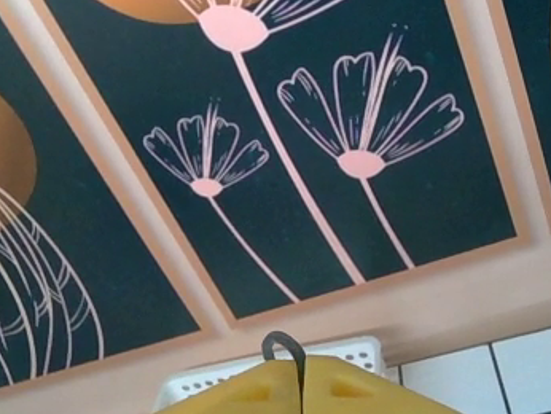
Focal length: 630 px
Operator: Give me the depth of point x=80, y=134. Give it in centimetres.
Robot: Approx. 58.5 cm
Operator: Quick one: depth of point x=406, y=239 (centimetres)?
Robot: Approx. 62.7 cm
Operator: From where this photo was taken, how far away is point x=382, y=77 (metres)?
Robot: Approx. 0.536 m
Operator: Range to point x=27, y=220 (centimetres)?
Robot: Approx. 64.4 cm
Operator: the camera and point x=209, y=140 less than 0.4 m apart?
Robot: No
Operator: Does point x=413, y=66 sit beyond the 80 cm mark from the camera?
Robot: No
